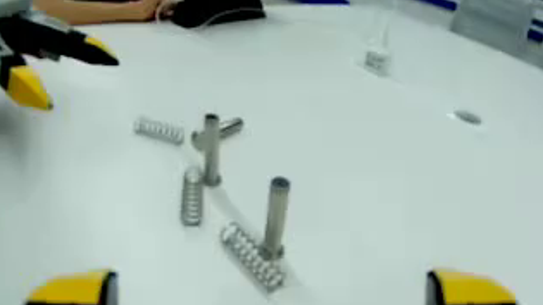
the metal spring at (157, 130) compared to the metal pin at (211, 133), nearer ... the metal pin
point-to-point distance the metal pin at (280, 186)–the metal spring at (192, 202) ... 8.0 centimetres
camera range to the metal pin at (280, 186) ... 19.9 centimetres
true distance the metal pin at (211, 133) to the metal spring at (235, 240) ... 8.1 centimetres
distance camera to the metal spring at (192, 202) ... 24.5 centimetres
